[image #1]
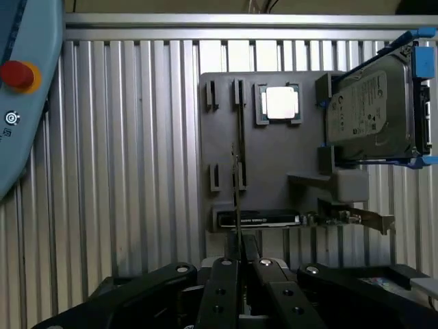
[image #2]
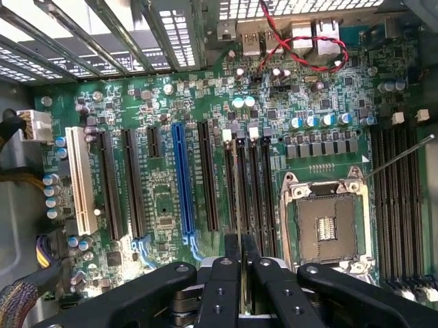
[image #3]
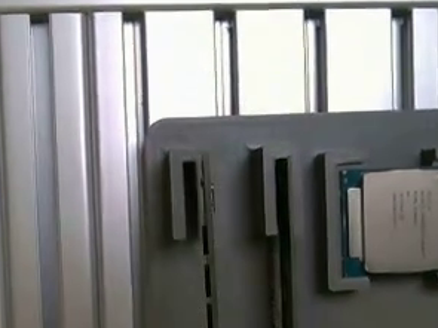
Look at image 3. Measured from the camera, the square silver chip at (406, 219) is 9.5 inches away.
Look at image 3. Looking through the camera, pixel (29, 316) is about 9.6 inches away.
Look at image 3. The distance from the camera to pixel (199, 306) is 9.6 inches.
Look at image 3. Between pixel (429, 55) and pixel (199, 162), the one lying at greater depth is pixel (429, 55).
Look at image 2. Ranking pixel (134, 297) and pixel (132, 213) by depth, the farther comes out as pixel (132, 213).
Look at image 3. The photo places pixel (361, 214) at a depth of 9.5 inches.
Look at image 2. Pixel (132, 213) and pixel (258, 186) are 4.2 inches apart.
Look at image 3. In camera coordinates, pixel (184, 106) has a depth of 10.1 inches.
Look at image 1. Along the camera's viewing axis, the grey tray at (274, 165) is 14.5 inches out.
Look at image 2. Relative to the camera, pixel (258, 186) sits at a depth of 8.9 inches.
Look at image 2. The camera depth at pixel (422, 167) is 9.1 inches.
